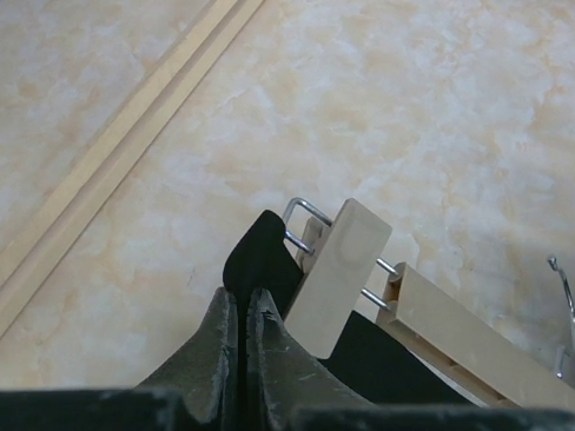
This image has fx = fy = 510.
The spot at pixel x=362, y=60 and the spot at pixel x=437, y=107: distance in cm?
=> 7.0 cm
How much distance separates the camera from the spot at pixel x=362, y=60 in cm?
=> 40.9 cm
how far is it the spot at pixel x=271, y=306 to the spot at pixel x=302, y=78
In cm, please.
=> 29.8 cm
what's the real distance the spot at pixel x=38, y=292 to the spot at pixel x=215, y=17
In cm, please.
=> 22.6 cm
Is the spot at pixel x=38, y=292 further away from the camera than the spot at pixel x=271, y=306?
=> yes
